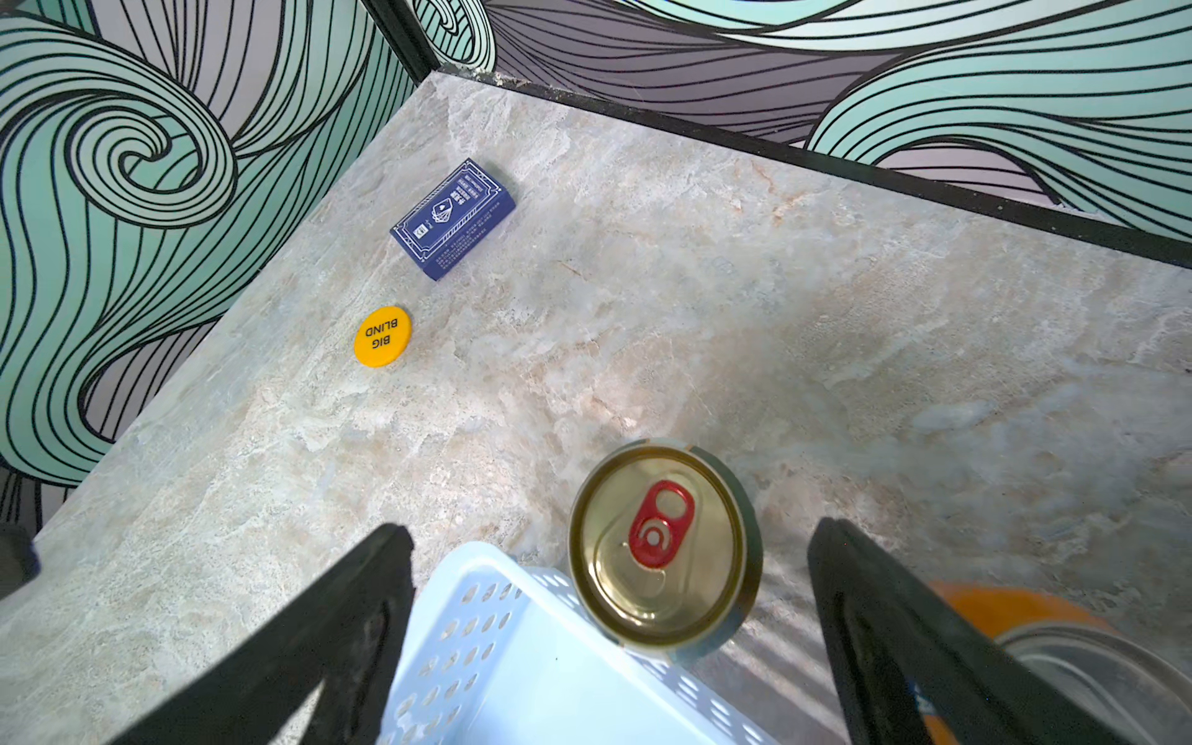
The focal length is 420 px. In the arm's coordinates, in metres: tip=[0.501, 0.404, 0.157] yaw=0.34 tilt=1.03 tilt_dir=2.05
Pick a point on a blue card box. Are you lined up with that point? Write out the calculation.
Blue card box: at (451, 220)
Going straight down, the gripper lands at: (667, 628)
Offset right in the image ~ -0.160 m
Offset up in the image ~ 0.279 m
Image right, in the arm's axes = (cos(yaw), sin(yaw)) = (cos(0.34), sin(0.34)) = (0.943, 0.333)
Image up, in the arm's axes = (-sin(yaw), cos(yaw)) = (-0.333, 0.943)
Move = offset right * image right + offset up * image up = -0.160 * (0.943, 0.333) + 0.279 * (-0.333, 0.943) = (-0.244, 0.210) m
New position = tip + move = (0.501, 0.404) + (-0.244, 0.210) = (0.257, 0.614) m
Distance to move = sqrt((-0.244)**2 + 0.210**2) = 0.322 m
Lined up (within 0.02 m)? 0.322 >= 0.02, so no
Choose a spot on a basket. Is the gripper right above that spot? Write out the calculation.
Basket: at (509, 672)
Going straight down, the gripper lands at: (667, 628)
Offset right in the image ~ -0.082 m
Offset up in the image ~ -0.019 m
Image right, in the arm's axes = (cos(yaw), sin(yaw)) = (cos(0.34), sin(0.34)) = (0.943, 0.333)
Image up, in the arm's axes = (-sin(yaw), cos(yaw)) = (-0.333, 0.943)
Move = offset right * image right + offset up * image up = -0.082 * (0.943, 0.333) + (-0.019) * (-0.333, 0.943) = (-0.071, -0.045) m
New position = tip + move = (0.501, 0.404) + (-0.071, -0.045) = (0.430, 0.359) m
Distance to move = sqrt((-0.071)**2 + (-0.045)**2) = 0.084 m
Lined up (within 0.02 m)? 0.084 >= 0.02, so no
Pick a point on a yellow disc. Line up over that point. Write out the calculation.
Yellow disc: at (383, 335)
Going straight down, the gripper lands at: (667, 628)
Offset right in the image ~ -0.218 m
Offset up in the image ~ 0.194 m
Image right, in the arm's axes = (cos(yaw), sin(yaw)) = (cos(0.34), sin(0.34)) = (0.943, 0.333)
Image up, in the arm's axes = (-sin(yaw), cos(yaw)) = (-0.333, 0.943)
Move = offset right * image right + offset up * image up = -0.218 * (0.943, 0.333) + 0.194 * (-0.333, 0.943) = (-0.270, 0.110) m
New position = tip + move = (0.501, 0.404) + (-0.270, 0.110) = (0.231, 0.514) m
Distance to move = sqrt((-0.270)**2 + 0.110**2) = 0.292 m
Lined up already (within 0.02 m)? 0.292 >= 0.02, so no
